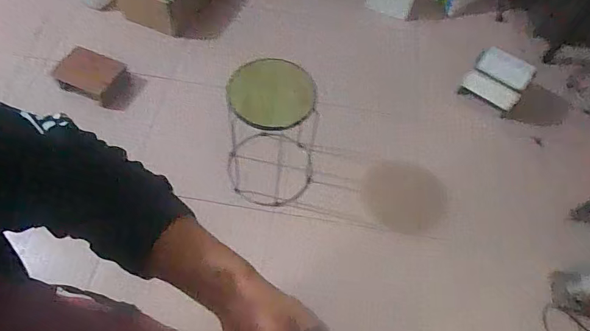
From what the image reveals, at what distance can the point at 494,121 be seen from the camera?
2.090 metres

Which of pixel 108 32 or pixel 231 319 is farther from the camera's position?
pixel 108 32

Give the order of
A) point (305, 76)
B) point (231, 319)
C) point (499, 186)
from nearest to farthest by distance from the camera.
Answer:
point (231, 319) → point (305, 76) → point (499, 186)

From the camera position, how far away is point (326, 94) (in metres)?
2.194

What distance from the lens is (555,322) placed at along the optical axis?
162.3 cm

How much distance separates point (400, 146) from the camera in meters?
1.929

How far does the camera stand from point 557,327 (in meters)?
1.618

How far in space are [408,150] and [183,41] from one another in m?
1.234

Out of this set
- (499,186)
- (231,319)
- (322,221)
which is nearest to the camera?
(231,319)

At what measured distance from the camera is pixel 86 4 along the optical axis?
2.059 meters

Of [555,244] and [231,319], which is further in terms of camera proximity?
[555,244]

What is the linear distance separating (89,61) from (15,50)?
0.374 m

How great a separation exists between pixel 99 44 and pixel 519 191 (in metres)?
2.139

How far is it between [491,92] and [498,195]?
50.6cm

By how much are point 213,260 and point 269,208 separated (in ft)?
4.388

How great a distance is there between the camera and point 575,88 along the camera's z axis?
6.850 ft

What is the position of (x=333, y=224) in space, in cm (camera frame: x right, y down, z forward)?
(15.8, 24.4, 169.4)

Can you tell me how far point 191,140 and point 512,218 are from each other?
59.35 inches

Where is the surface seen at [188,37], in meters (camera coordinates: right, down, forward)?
(-0.533, -0.643, 2.045)

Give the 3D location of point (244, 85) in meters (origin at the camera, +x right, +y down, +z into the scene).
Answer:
(-0.170, -0.271, 1.381)

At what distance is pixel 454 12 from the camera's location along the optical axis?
2334 millimetres

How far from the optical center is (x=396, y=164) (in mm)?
1915

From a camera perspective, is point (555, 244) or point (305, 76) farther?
point (555, 244)
